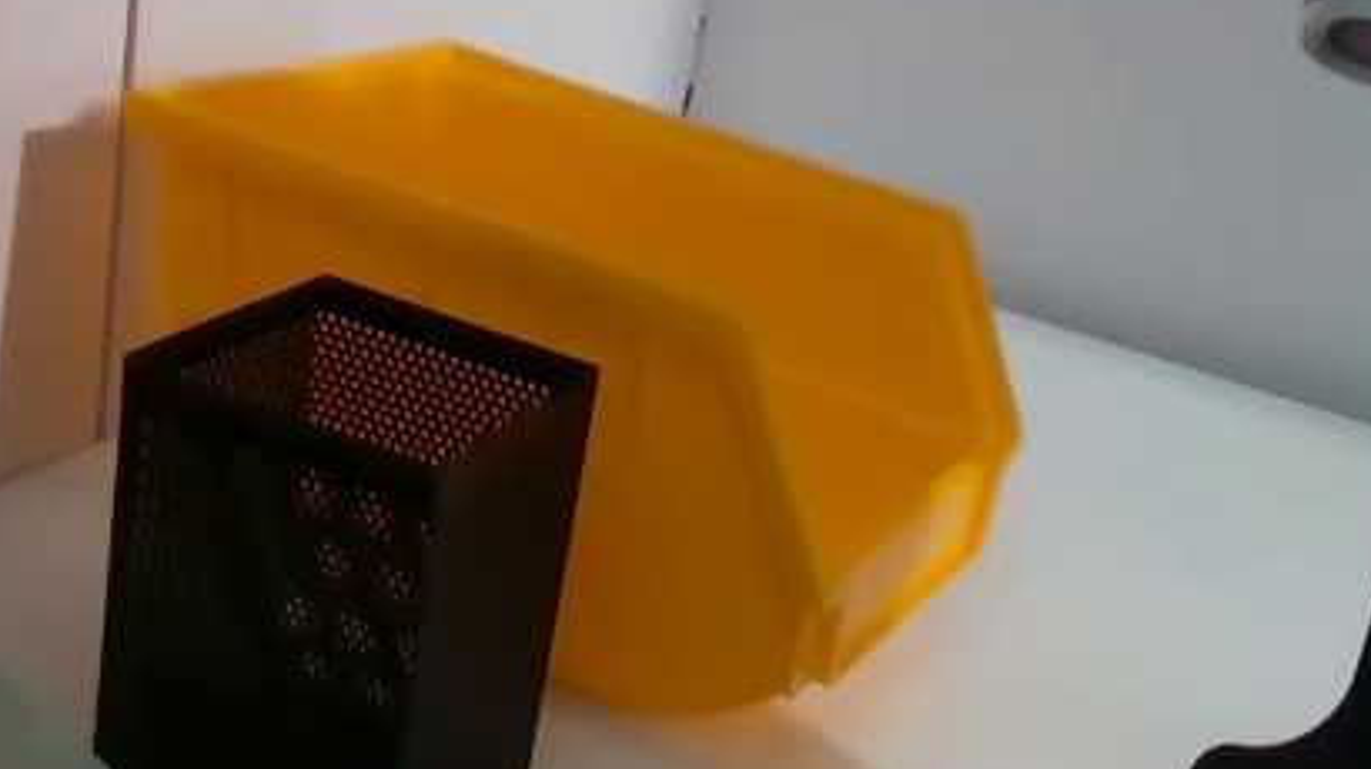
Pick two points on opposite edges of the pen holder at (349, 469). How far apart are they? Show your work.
Physical size ≈ 9.5 cm
Opposite edges: (112, 565), (550, 639)
Size in pixels = sqrt((550 - 112)^2 + (639 - 565)^2) = 444 px
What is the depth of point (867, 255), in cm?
58.3
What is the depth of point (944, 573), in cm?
57.1
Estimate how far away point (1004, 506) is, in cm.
70.3
